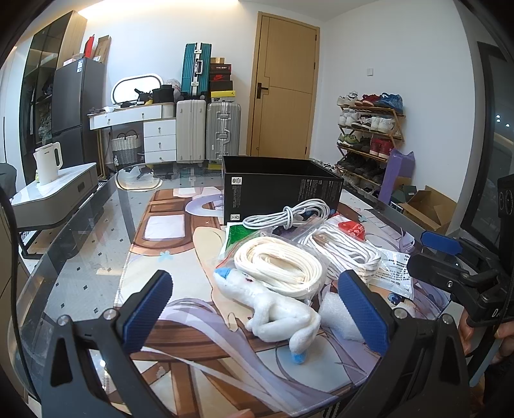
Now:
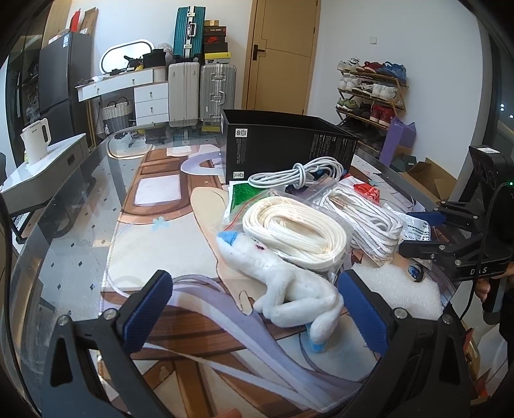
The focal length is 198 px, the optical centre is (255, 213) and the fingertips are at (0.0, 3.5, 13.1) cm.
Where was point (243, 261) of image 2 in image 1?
[235, 291]
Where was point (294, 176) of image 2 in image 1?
[283, 218]
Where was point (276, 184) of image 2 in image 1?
[266, 226]
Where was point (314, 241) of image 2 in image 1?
[293, 274]
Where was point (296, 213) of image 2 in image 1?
[279, 251]
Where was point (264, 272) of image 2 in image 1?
[252, 299]
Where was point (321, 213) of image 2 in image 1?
[302, 250]
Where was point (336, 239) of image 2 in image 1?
[313, 272]
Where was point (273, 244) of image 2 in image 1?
[258, 277]
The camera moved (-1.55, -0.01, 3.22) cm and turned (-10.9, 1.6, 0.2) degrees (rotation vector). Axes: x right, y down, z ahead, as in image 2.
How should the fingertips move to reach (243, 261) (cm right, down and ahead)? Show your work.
In image 1: (235, 291)
Lens distortion: too large to triangulate
Estimated depth: about 11.8 cm
Right of the camera = (x - centre x) * depth / focal length = (243 - 255) * 11.8 / 198 = -0.7 cm
Down from the camera = (y - centre y) * depth / focal length = (261 - 213) * 11.8 / 198 = 2.9 cm
Offset = (right, down, depth) - fingertips = (-0.7, 2.9, 11.8) - (0.0, 3.5, 13.1) = (-0.7, -0.6, -1.3) cm
Is that point where the fingertips would close? yes
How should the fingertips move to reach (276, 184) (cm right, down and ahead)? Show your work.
In image 1: (266, 226)
Lens distortion: small
With the camera's turn undone = (266, 226) rotated by (10.9, -1.6, -0.2) degrees = (260, 188)
Shift in x = 260 - 276 = -16 px
Pixels from centre = 260 - 255 = 5 px
Depth = (focal length * move right - pixels from centre * move ahead) / shift = (198 * (-1.55) - 5 * 3.22) / (-16) = (-306.9 - 16.1) / (-16) = -323 / (-16) = 20.2 cm
Right of the camera = (x - centre x) * depth / focal length = (276 - 255) * 20.2 / 198 = 2.1 cm
Down from the camera = (y - centre y) * depth / focal length = (184 - 213) * 20.2 / 198 = -3.0 cm
Offset = (right, down, depth) - fingertips = (2.1, -3.0, 20.2) - (0.0, 3.5, 13.1) = (2.1, -6.5, 7.1) cm
Is that point where the fingertips would close? no
